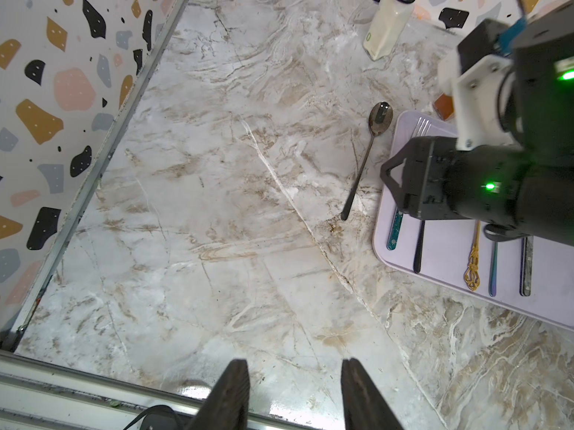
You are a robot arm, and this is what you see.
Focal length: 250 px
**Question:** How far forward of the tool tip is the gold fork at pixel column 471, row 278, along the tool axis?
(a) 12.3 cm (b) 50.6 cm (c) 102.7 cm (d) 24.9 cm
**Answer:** d

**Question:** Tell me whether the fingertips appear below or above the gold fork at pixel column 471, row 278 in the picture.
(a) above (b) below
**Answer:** b

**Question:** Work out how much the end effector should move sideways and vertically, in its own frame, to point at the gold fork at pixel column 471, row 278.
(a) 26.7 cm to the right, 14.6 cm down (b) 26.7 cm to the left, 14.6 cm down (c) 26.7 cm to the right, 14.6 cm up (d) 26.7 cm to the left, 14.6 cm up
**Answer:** a

